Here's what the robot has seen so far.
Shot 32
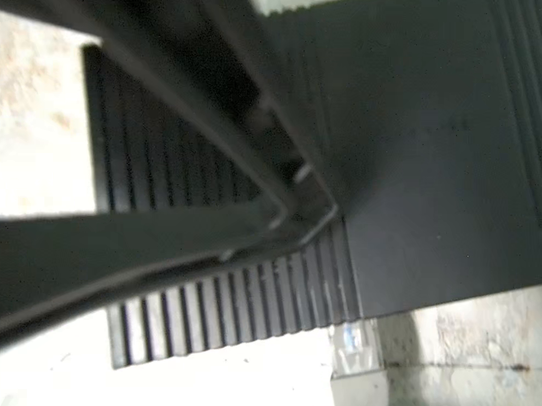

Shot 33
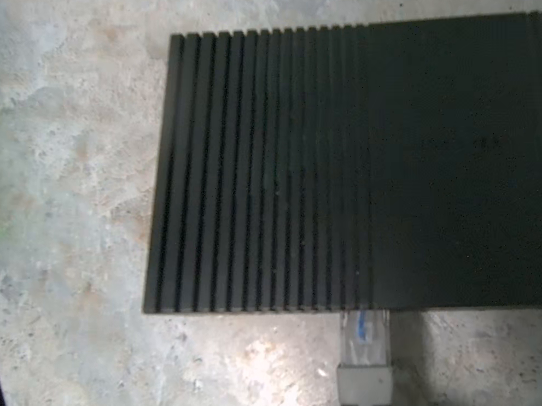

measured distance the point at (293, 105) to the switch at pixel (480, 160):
5.0 centimetres
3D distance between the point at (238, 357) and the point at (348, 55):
8.8 centimetres
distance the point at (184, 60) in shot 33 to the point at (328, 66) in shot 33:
3.9 centimetres
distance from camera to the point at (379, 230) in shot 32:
7.7 centimetres
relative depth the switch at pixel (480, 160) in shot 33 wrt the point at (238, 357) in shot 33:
-3.7 centimetres
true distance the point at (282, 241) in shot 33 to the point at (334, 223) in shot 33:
1.3 centimetres
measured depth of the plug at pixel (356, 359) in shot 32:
7.8 centimetres
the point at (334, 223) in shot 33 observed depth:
8.9 centimetres
